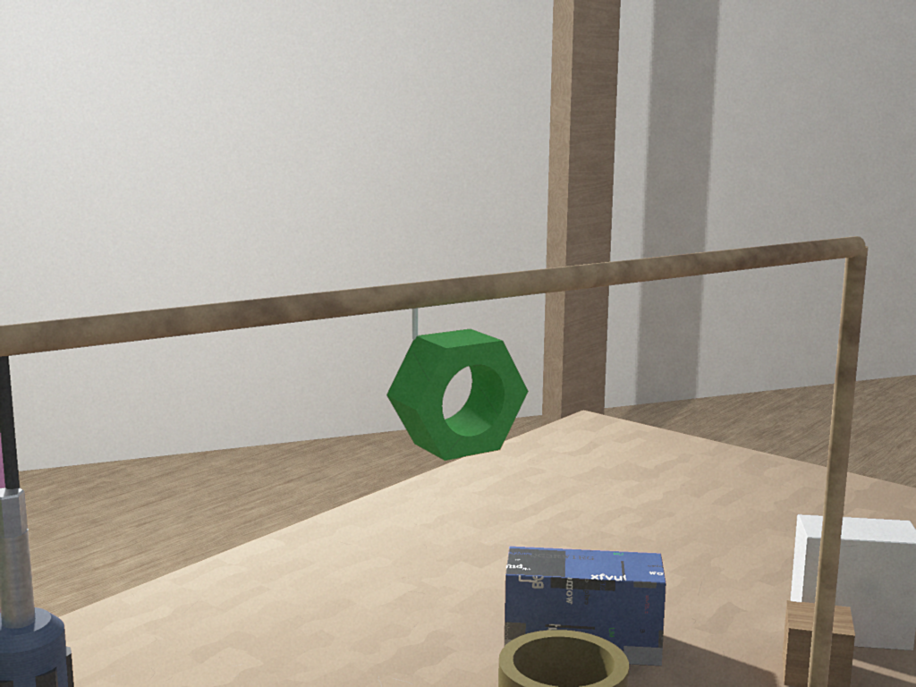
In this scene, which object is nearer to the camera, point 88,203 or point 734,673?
point 734,673

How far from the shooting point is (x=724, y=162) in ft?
12.403

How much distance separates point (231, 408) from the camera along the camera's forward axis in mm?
3386

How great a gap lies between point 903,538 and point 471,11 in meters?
2.650

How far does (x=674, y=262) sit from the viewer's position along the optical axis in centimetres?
37.3

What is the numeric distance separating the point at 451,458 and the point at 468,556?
87.3cm

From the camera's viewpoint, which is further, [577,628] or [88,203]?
[88,203]

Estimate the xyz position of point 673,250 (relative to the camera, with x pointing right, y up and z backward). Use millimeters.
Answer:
(689, 296, -3788)

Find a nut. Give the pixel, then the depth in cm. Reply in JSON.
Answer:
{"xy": [482, 404], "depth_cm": 34.0}

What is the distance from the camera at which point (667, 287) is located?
3812mm

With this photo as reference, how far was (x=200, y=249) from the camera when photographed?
325.2 centimetres

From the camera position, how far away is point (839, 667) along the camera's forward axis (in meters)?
0.932

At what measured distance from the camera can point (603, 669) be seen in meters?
0.908

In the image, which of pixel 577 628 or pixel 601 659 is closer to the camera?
pixel 601 659

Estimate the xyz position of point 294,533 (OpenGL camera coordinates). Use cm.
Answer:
(-17.0, -19.8, -123.4)

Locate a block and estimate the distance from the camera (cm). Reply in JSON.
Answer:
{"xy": [801, 645], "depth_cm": 93.5}

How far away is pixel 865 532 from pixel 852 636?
109 mm

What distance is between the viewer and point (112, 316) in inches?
11.22

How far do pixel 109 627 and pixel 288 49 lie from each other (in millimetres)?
2425
